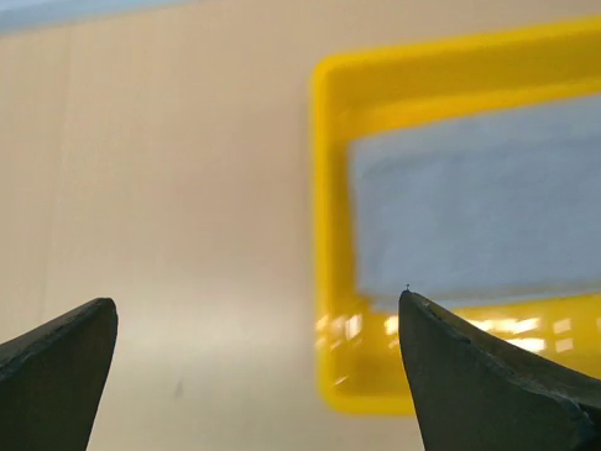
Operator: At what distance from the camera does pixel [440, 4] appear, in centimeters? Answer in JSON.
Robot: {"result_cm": 41.4}
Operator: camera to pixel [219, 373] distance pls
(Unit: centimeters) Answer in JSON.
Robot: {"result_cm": 37.3}
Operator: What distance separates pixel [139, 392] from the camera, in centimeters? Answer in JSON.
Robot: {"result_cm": 38.2}
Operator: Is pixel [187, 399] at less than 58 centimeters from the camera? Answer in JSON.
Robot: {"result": true}
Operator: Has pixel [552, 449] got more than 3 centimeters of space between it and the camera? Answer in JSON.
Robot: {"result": true}
